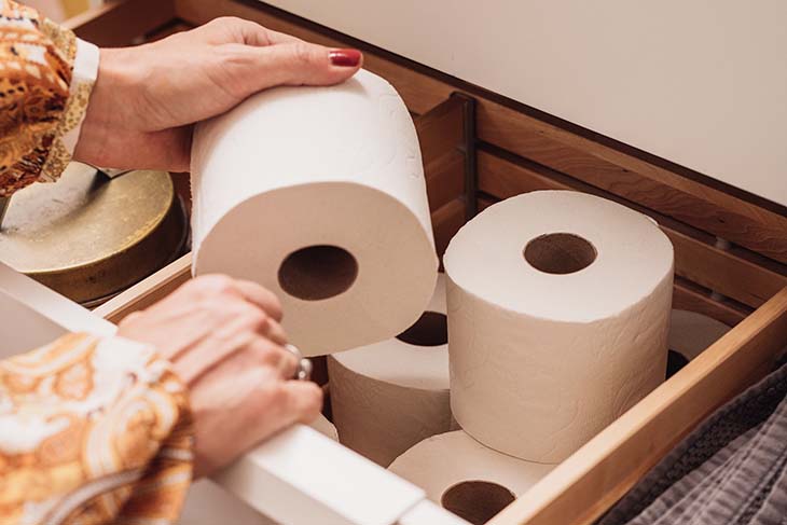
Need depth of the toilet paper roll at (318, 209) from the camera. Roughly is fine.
73 centimetres
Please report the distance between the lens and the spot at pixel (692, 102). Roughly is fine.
84 centimetres
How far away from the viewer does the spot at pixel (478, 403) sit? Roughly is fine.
87 centimetres
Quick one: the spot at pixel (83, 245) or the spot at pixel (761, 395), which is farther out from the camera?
the spot at pixel (83, 245)
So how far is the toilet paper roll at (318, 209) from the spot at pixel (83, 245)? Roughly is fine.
30 centimetres
